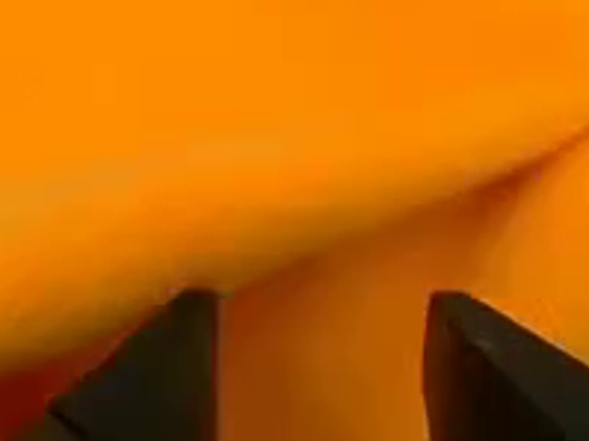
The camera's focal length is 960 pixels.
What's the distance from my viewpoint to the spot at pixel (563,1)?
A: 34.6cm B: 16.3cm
B
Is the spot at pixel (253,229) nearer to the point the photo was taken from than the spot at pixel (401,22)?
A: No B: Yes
B
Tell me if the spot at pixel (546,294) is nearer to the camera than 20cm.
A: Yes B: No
A
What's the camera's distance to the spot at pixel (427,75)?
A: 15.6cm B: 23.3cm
A
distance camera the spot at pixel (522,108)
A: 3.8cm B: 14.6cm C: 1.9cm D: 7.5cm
B
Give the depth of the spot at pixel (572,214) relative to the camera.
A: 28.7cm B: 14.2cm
B
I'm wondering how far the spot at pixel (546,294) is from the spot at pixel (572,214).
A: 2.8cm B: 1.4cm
B
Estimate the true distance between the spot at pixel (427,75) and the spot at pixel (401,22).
1.4cm.
